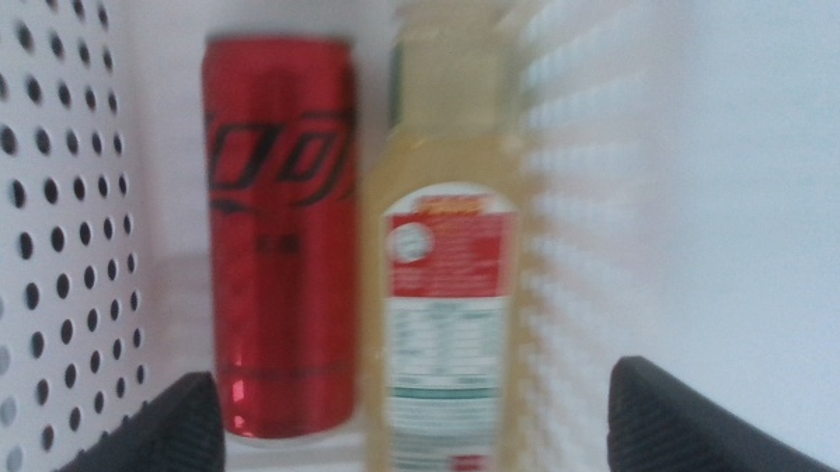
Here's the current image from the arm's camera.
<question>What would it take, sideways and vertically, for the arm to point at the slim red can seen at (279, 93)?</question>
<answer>4.2 cm left, 4.7 cm up</answer>
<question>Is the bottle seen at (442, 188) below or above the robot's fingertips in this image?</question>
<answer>above</answer>
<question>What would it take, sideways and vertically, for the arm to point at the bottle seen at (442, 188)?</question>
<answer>1.0 cm right, 1.9 cm up</answer>
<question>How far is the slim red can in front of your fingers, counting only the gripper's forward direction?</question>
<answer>10.8 cm</answer>
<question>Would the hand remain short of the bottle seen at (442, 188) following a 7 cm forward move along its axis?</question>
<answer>yes</answer>
